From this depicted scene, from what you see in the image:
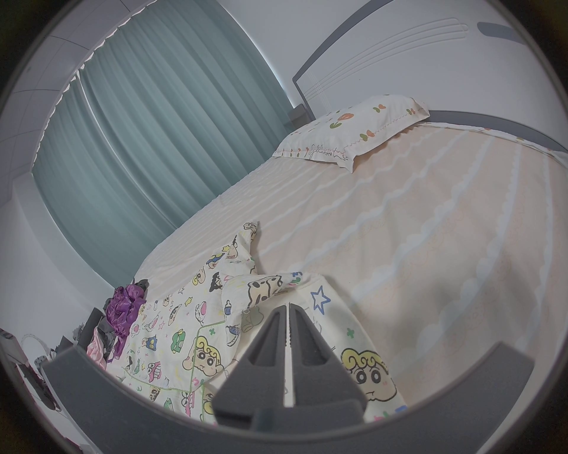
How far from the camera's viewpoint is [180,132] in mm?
1044

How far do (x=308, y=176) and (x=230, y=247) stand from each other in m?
0.29

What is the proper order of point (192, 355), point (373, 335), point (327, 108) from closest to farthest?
point (373, 335) → point (192, 355) → point (327, 108)

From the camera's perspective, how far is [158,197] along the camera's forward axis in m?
1.22

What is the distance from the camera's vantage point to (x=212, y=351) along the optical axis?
139 mm

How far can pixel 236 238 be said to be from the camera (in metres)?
0.28

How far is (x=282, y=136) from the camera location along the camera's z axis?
4.556 feet

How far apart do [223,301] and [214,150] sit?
1410 mm

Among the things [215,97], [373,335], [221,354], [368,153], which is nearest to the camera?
[373,335]

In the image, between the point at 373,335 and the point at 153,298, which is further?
the point at 153,298

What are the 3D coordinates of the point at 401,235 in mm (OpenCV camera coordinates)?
(134, 9, 149)

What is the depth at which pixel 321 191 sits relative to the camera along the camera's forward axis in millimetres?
318

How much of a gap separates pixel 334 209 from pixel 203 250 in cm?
38.6

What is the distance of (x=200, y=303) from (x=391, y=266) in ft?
1.00

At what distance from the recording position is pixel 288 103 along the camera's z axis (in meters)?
1.20

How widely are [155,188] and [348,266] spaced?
5.589 ft

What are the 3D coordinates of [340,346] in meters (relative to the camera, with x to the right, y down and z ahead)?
(0.044, 0.092, 0.096)

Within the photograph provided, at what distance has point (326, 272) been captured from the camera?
17.3 centimetres

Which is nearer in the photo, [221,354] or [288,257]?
[221,354]

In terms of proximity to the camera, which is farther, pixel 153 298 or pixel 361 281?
pixel 153 298

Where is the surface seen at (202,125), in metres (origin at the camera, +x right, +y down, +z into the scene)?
(-0.707, -0.888, 1.080)

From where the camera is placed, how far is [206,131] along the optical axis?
1113mm

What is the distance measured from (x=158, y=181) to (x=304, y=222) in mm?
1566
